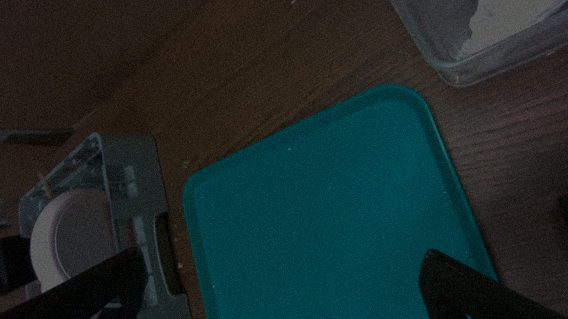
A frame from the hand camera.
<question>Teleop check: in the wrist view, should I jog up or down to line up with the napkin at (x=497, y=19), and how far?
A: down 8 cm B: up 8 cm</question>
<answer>B</answer>
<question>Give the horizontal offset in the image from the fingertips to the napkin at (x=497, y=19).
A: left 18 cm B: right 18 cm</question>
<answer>B</answer>
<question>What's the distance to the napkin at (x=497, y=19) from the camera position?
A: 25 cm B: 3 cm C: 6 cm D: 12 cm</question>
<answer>A</answer>
